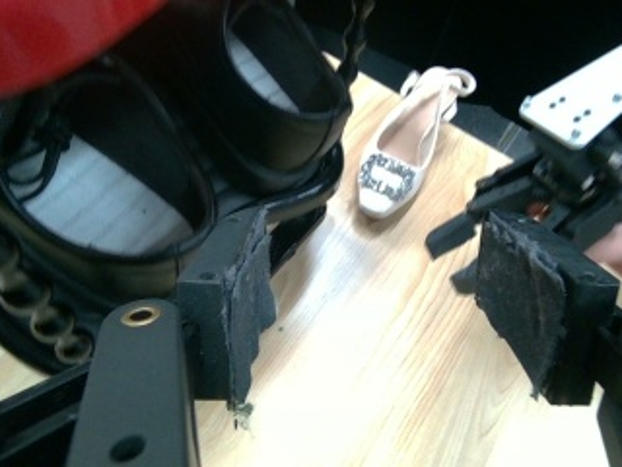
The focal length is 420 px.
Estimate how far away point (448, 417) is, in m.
0.361
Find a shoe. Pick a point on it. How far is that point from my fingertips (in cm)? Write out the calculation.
Where the fingertips would meet: at (370, 241), depth ≈ 11.2 cm
Shoe: at (393, 181), depth ≈ 45.0 cm
Ahead = object depth - fingertip depth = 45.0 - 11.2 = 33.8 cm
Right of the fingertips ≈ 5.5 cm
Down from the fingertips ≈ -5.7 cm
Total distance = sqrt(ahead^2 + right^2 + down^2) = sqrt(33.8^2 + 5.5^2 + (-5.7)^2) = 34.7 cm
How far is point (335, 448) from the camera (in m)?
0.331
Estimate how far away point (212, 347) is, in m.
0.076
